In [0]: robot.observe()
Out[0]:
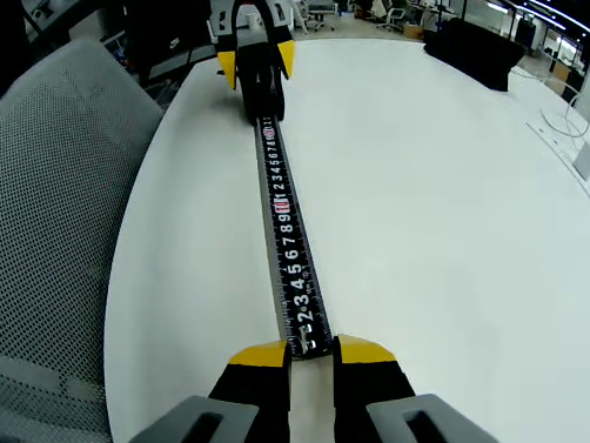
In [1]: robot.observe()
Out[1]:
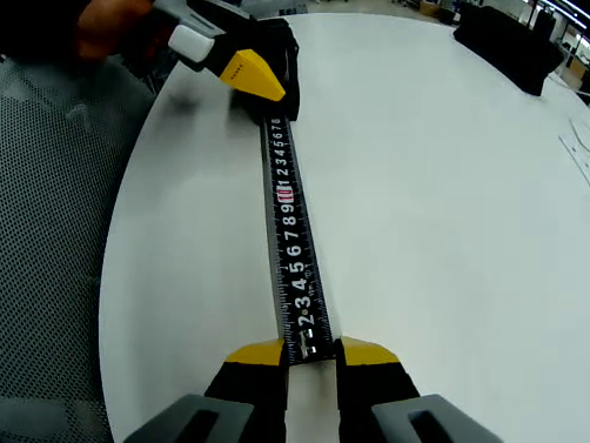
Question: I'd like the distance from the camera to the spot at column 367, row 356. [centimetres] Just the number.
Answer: 8.4

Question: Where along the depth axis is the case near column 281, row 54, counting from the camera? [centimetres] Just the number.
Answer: 16.7

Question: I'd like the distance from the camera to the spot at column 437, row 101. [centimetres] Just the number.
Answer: 22.5

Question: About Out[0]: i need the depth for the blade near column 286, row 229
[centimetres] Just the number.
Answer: 16.4

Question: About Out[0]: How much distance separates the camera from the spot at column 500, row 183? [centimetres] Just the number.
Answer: 18.8

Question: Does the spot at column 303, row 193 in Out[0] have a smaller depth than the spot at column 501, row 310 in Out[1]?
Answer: No.

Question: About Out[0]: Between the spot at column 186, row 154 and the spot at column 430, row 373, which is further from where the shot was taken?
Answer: spot at column 186, row 154

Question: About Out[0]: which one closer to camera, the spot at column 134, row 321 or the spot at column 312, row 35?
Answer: spot at column 134, row 321

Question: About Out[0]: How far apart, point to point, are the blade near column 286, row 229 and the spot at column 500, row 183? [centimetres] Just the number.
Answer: 21.9

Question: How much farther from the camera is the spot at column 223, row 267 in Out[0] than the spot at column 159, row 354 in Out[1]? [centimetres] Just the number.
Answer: 4.0

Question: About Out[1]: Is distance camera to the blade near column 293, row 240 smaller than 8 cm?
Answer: No.

